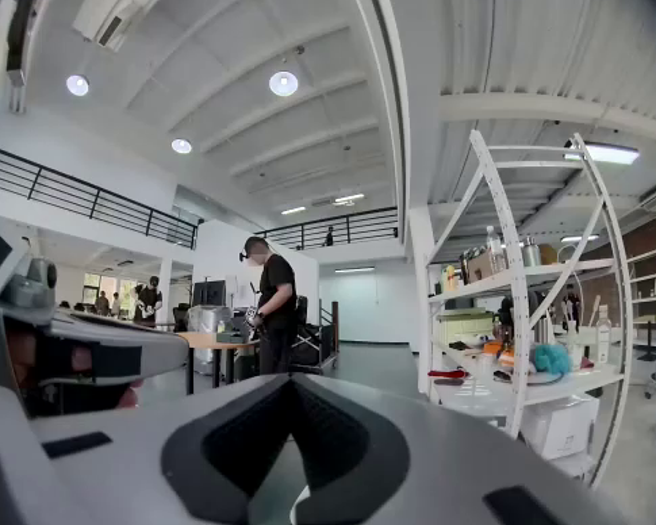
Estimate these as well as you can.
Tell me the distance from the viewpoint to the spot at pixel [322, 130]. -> 4.93 m from the camera.
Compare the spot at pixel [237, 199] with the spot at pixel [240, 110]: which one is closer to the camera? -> The nearer one is the spot at pixel [240, 110].
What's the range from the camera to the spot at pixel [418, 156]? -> Its depth is about 1.69 m.
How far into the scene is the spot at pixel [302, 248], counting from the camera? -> The depth is 5.60 m.
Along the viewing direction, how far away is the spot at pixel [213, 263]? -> 4.60 m from the camera.
